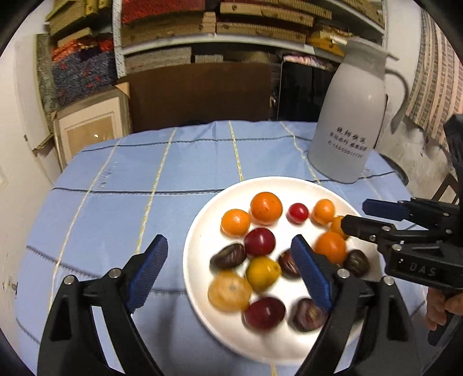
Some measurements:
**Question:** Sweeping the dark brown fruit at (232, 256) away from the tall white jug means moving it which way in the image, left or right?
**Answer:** left

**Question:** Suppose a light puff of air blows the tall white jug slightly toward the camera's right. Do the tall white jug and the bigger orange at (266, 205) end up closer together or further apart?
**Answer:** further apart

